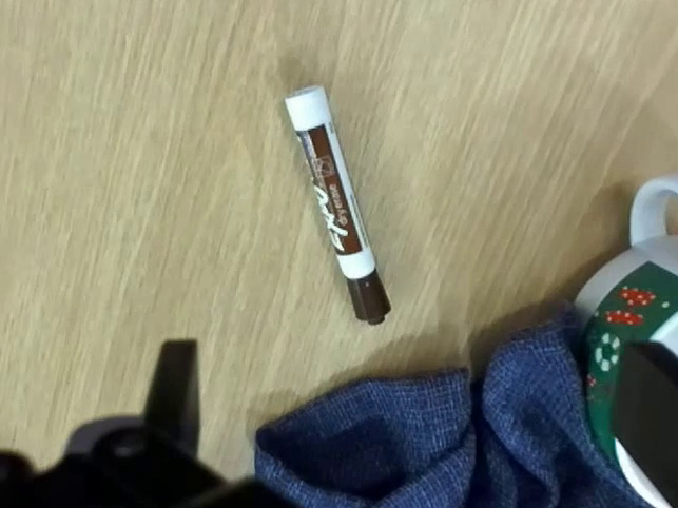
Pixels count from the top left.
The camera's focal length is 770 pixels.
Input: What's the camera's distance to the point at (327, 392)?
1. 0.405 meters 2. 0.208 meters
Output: 1
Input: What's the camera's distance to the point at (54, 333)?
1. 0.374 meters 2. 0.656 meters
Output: 1
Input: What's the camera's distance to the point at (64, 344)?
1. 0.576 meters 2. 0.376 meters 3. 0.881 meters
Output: 2
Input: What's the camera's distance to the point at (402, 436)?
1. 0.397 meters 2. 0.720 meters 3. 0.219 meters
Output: 1
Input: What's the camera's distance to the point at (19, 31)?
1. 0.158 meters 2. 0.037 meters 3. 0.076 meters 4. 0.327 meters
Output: 4
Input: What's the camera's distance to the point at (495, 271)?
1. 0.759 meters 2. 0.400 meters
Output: 2
